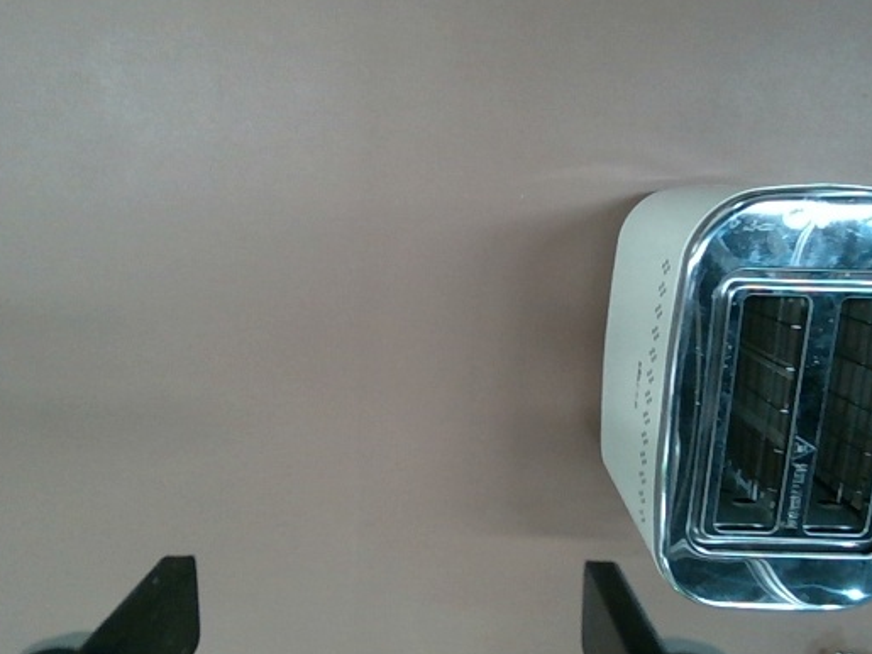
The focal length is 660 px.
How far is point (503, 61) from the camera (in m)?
0.491
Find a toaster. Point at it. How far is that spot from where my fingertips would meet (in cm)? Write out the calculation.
Where the fingertips would meet: pixel (396, 575), depth ≈ 16.4 cm
Toaster: pixel (783, 332), depth ≈ 36.2 cm
Forward = object depth − fingertip depth = 36.2 − 16.4 = 19.8 cm
Right of the fingertips ≈ 20.2 cm
Down from the fingertips ≈ -6.2 cm
Straight-line distance = √(forward² + right² + down²) = √(19.8² + 20.2² + (-6.2)²) = 29.0 cm
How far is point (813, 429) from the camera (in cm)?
36.0
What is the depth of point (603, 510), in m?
0.569
